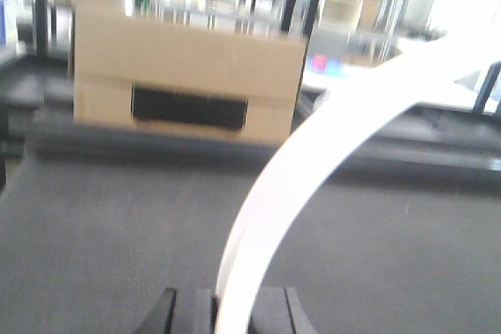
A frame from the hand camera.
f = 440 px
Question: How far are the white strip at [356, 110] and the cardboard box at [140, 65] from each other in m? Number only.
Answer: 0.799

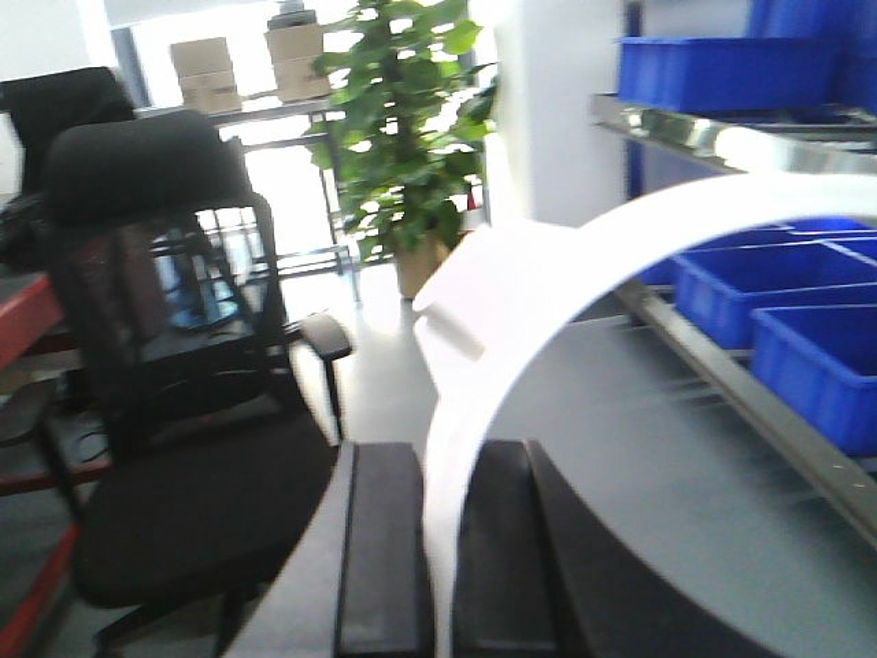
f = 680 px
Question: How far are the white strip at [463, 332] and the blue bin at [672, 74] from each other in m? Number only.
Answer: 1.706

